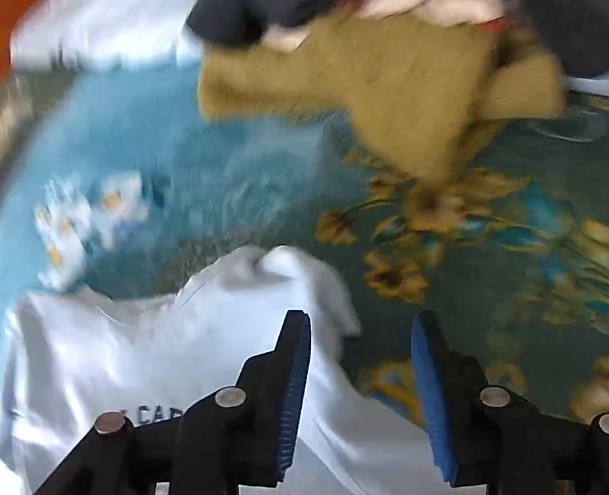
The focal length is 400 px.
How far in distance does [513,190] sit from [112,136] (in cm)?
41.3

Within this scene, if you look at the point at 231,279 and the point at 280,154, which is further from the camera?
the point at 280,154

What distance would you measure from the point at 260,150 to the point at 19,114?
0.611 metres

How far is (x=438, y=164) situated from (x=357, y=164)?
64 millimetres

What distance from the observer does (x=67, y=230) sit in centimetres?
36.8

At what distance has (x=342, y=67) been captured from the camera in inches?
9.19

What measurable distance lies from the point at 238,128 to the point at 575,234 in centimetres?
27.9

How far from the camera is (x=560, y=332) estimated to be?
18.1cm

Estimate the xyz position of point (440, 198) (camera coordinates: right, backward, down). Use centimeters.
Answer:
(8.6, -24.4, -3.1)

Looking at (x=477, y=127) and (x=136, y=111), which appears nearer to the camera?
(x=477, y=127)

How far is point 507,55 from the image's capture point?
0.219 meters

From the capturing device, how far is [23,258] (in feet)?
1.245

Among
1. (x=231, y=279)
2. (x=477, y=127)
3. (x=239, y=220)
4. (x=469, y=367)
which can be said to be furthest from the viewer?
(x=239, y=220)

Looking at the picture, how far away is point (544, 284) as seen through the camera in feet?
0.642

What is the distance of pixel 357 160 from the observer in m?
0.281

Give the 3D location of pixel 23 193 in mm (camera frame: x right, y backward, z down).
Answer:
(-386, -448, -64)

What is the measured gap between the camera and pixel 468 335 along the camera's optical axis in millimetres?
200

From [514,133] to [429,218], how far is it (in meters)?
0.092

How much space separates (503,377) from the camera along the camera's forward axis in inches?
7.19

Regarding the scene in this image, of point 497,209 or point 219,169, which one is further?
point 219,169

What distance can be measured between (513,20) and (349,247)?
185mm

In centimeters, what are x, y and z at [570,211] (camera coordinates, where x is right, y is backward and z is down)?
(16.2, -20.8, -2.0)

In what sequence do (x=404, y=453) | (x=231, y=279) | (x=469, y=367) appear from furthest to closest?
(x=231, y=279) > (x=404, y=453) > (x=469, y=367)
